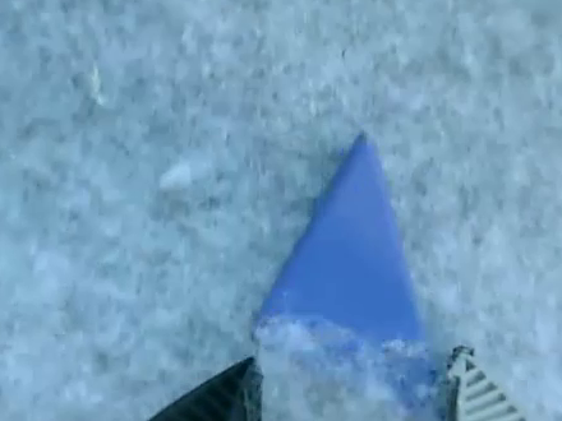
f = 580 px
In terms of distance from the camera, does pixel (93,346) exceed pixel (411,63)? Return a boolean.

true

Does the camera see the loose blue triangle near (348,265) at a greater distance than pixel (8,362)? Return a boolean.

false

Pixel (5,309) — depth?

Estimated at 5.2in.

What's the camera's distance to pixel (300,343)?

4.6in or so.

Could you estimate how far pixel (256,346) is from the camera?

Depth: 5.0in.

